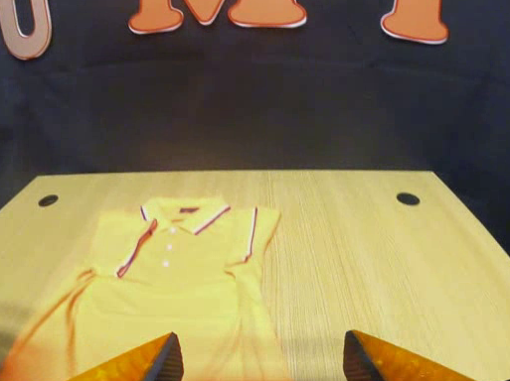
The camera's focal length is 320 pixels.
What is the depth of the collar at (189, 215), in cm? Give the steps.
True span ≈ 14.9 cm
Edges: (142, 215), (220, 215)
Span in the image = 220 - 142 = 78 px
Depth = focal length * true span / span in the image = 320 * 14.9 / 78 = 61.1 cm
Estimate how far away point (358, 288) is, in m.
0.405
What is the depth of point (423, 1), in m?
0.433
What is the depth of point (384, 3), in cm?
45.1
